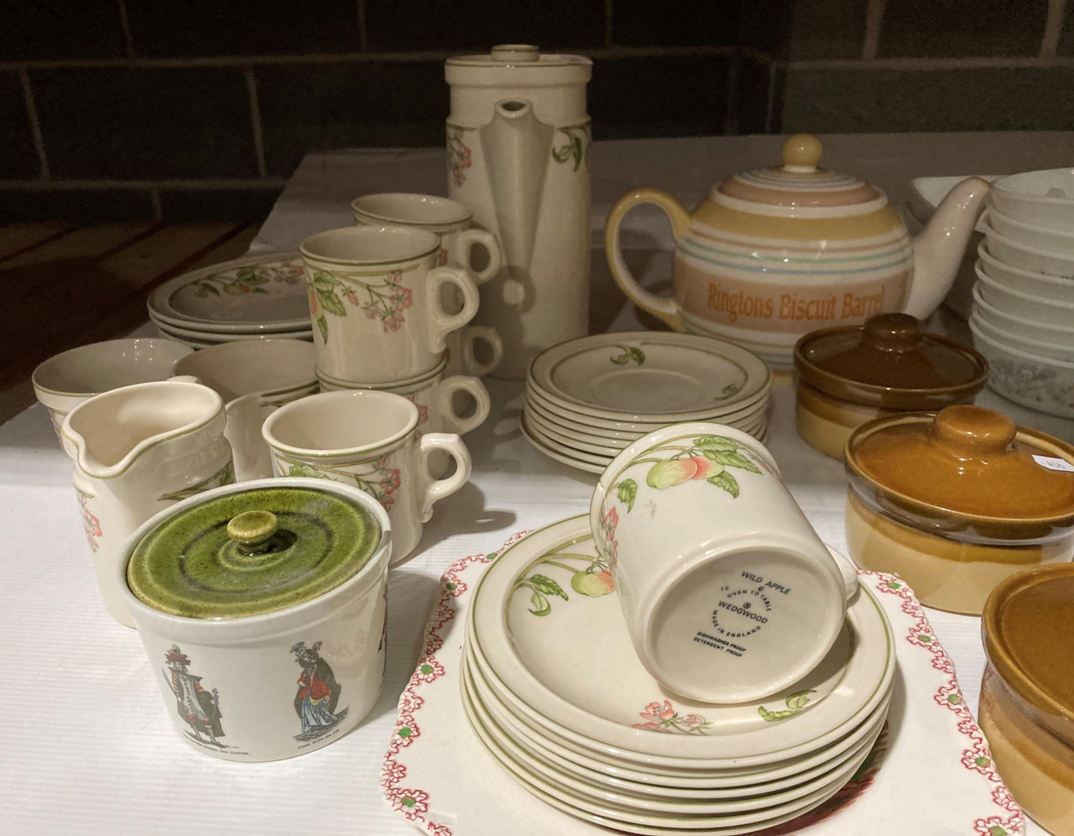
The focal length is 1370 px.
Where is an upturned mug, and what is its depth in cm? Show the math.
Position in the image: (716, 564)
Edges: (644, 437), (785, 687)
Apparent span = √((785 − 644)² + (687 − 437)²) = 287 px
Physical span ≈ 11.8 cm
Distance from the camera = focal length × physical span / apparent span = 1370 × 11.8 / 287 = 56.3 cm
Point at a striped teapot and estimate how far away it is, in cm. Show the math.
Position in the image: (798, 254)
Edges: (611, 269), (966, 241)
Apparent span = √((966 − 611)² + (269 − 241)²) = 356 px
Physical span ≈ 22.9 cm
Distance from the camera = focal length × physical span / apparent span = 1370 × 22.9 / 356 = 88.1 cm
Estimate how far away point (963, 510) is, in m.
0.635
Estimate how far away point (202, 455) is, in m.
0.644
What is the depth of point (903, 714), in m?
0.587
